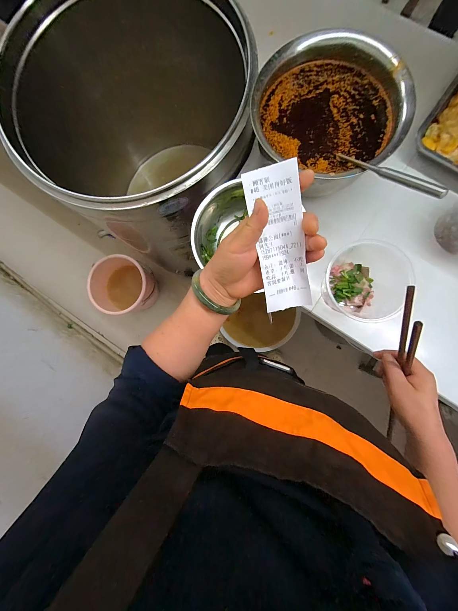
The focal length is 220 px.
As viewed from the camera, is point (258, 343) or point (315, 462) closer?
point (315, 462)

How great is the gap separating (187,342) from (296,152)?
0.458 metres

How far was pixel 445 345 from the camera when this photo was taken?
1.207 metres

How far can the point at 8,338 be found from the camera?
36.30 inches

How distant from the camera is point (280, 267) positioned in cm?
25.5

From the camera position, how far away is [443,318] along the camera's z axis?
43.23 inches

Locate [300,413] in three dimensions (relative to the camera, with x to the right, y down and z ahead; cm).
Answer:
(7.3, 11.0, 22.7)

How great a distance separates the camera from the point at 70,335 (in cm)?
122.4

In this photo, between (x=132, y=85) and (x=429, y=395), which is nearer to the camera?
(x=429, y=395)

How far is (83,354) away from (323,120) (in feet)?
4.220

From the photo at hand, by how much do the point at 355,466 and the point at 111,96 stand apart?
122.6 cm

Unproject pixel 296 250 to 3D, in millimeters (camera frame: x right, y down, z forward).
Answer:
(74, -60, 245)

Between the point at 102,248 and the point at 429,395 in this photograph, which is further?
the point at 102,248

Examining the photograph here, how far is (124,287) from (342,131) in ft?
3.954

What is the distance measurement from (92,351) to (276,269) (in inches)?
48.49

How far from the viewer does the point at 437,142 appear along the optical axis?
0.536 metres

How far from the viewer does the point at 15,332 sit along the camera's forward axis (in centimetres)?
98.3

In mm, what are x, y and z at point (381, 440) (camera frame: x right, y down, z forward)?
(175, 155, 256)

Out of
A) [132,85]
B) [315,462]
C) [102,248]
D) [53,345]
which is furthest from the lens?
[102,248]

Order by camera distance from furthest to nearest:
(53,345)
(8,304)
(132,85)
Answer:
(8,304) > (53,345) > (132,85)

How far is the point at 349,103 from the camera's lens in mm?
473

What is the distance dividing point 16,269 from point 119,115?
1376mm

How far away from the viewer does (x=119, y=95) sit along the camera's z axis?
0.824 m
